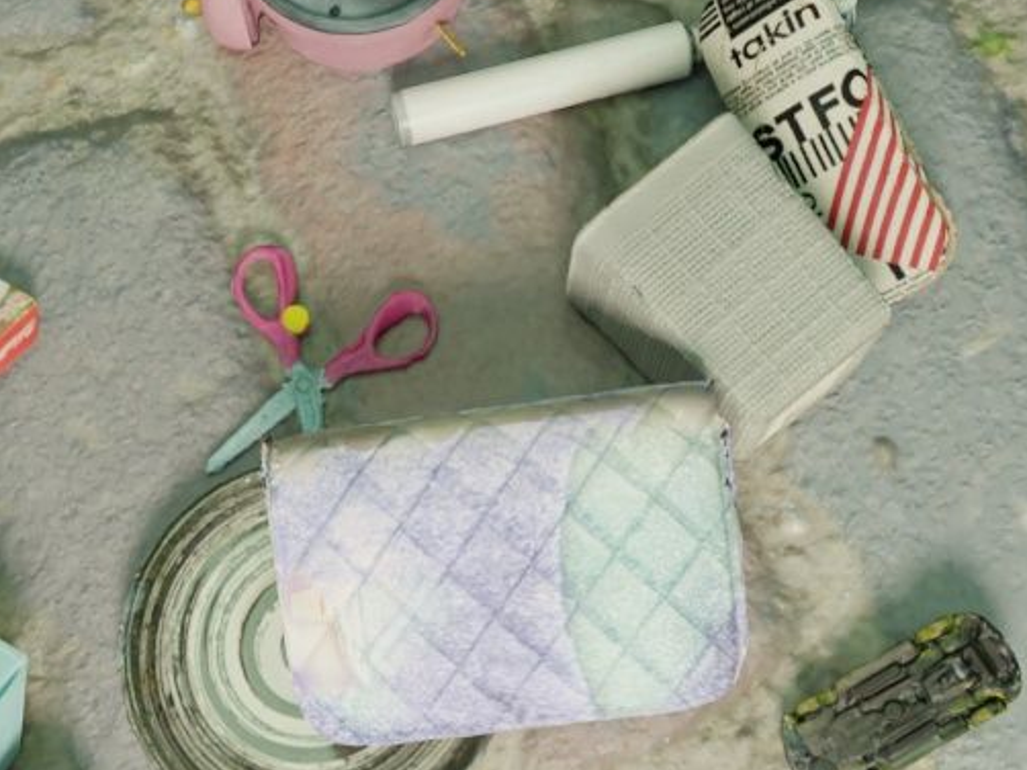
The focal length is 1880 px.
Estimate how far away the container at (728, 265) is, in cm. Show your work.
Opposite edges: (634, 184), (816, 403)
Actual span across the line of sight ≈ 12.5 cm
Apparent span = √((816 - 634)² + (403 - 184)²) = 285 px
Depth = focal length × actual span / apparent span = 1880 × 12.5 / 285 = 82.5 cm
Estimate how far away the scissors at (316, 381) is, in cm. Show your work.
Opposite edges: (204, 469), (427, 297)
Actual span across the line of sight ≈ 13.2 cm
Apparent span = √((427 - 204)² + (469 - 297)²) = 282 px
Depth = focal length × actual span / apparent span = 1880 × 13.2 / 282 = 88.0 cm
